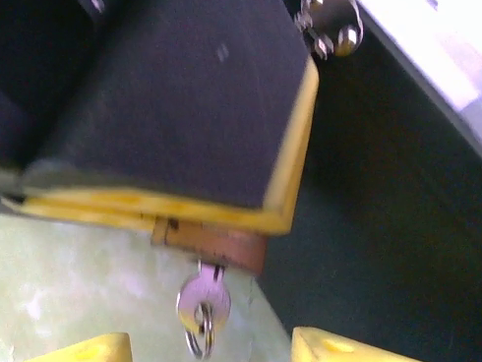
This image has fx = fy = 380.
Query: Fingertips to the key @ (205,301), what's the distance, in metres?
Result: 0.011 m
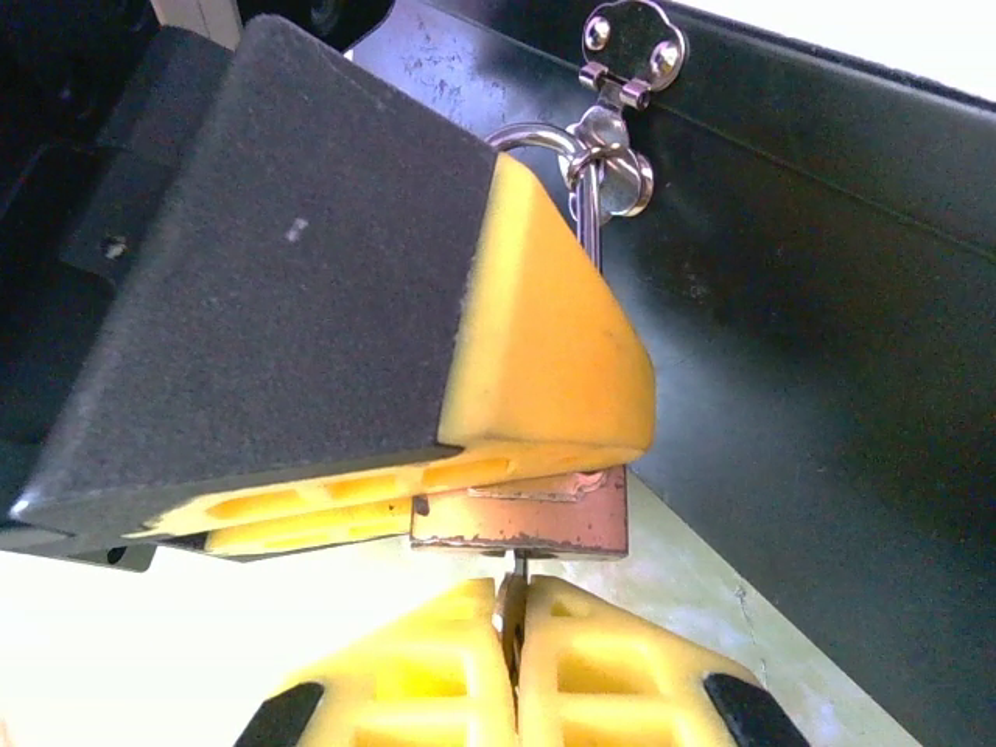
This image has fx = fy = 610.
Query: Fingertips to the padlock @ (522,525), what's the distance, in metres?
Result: 0.022 m
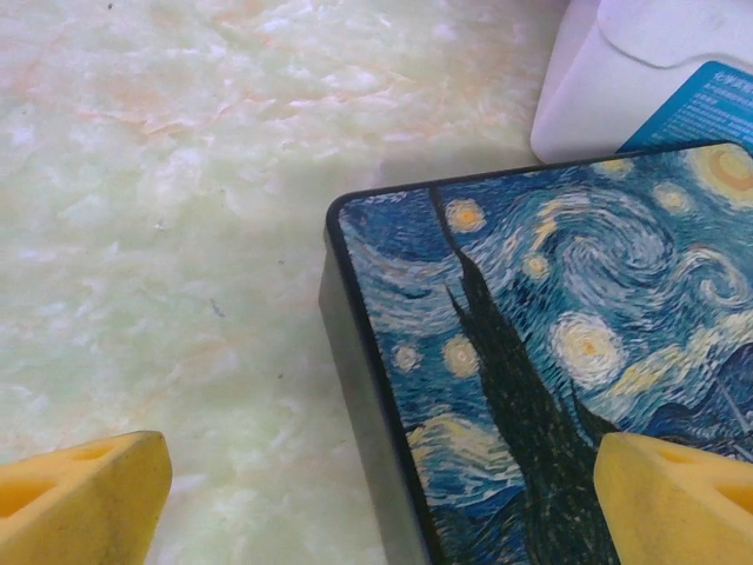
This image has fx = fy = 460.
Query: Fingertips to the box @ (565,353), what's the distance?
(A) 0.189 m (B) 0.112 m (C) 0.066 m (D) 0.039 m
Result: B
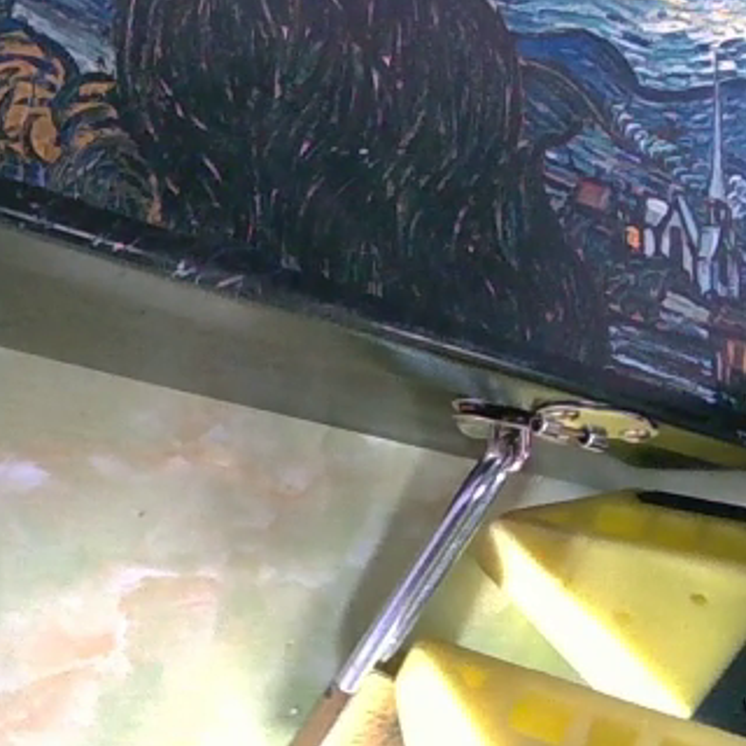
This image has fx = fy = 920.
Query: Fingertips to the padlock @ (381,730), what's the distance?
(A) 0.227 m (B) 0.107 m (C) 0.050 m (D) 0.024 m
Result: B
